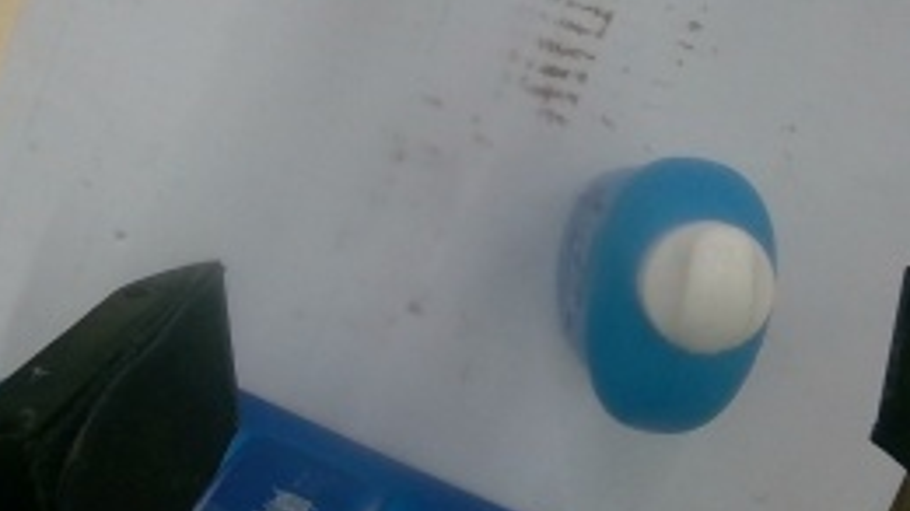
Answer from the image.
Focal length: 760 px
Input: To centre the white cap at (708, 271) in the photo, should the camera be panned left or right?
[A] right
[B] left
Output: [A]
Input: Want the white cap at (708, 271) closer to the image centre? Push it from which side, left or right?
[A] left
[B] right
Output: [B]
